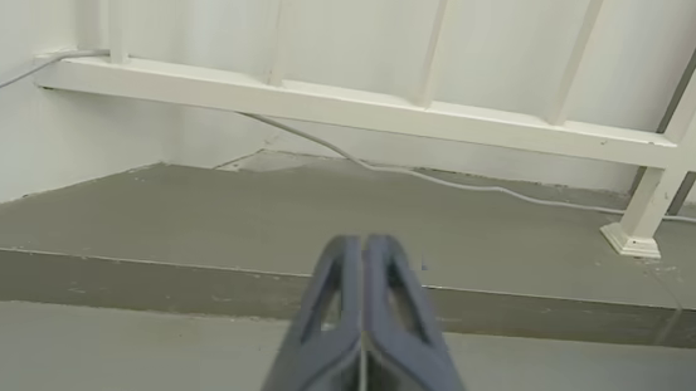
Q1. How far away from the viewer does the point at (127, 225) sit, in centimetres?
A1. 77.8 cm.

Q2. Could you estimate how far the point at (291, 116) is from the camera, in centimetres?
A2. 78.7 cm.

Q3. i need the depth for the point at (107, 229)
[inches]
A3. 30.0 in.

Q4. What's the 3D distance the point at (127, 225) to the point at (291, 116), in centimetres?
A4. 25.0 cm.

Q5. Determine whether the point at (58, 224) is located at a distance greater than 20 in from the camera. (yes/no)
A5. Yes.

